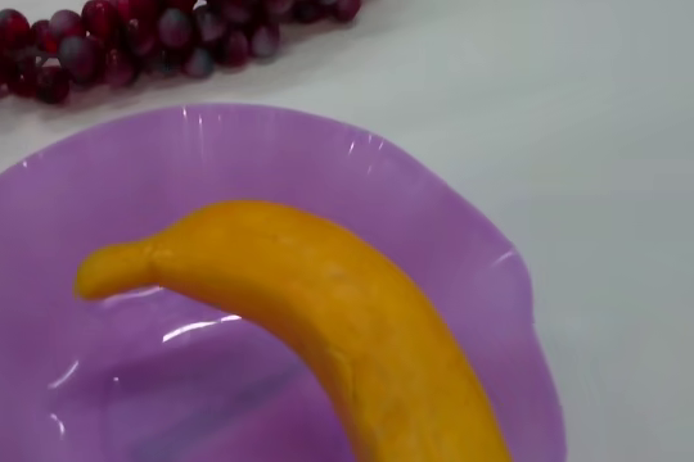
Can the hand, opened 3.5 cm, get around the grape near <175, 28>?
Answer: yes
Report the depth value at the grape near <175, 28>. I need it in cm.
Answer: It's 40.1 cm away.
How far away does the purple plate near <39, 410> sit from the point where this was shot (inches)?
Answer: Depth: 11.1 in.
